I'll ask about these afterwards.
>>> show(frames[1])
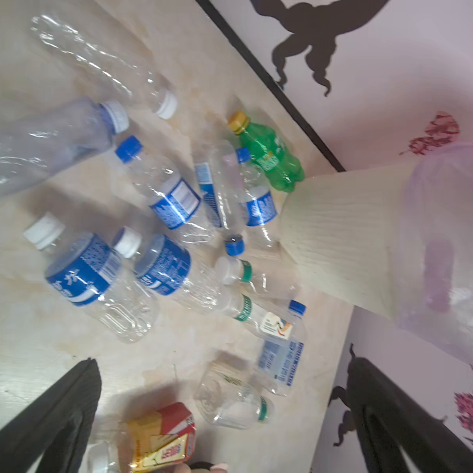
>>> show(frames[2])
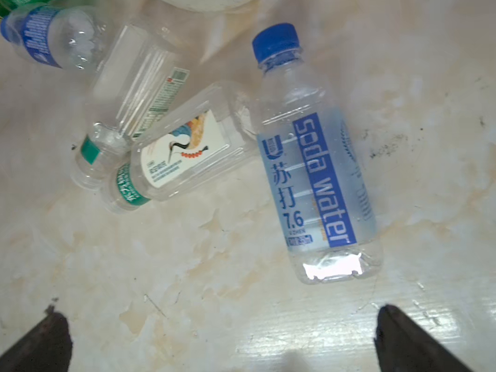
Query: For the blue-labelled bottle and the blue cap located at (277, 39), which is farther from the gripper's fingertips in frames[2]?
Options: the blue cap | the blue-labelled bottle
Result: the blue cap
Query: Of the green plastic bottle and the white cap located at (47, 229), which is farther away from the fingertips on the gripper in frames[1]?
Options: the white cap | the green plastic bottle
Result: the green plastic bottle
